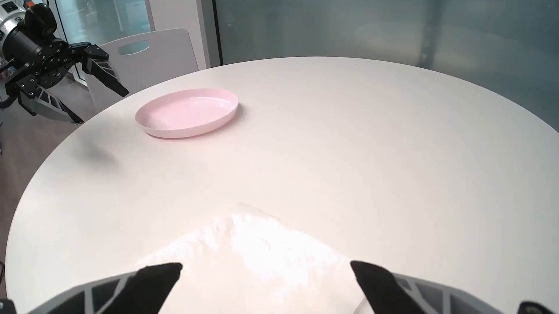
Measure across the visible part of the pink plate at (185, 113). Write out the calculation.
True size ≈ 18.4 cm
Edges: (137, 121), (238, 104)
Size in pixels = √((238 - 137)² + (121 - 104)²) = 102 px
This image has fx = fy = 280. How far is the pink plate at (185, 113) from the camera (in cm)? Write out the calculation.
Depth = focal length · true size / size in pixels = 280 · 18.4 / 102 = 50.5 cm
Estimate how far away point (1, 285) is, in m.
1.14
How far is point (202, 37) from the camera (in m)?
1.26
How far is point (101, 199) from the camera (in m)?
0.34
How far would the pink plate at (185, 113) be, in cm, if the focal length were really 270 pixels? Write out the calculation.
Depth = focal length · true size / size in pixels = 270 · 18.4 / 102 = 48.7 cm
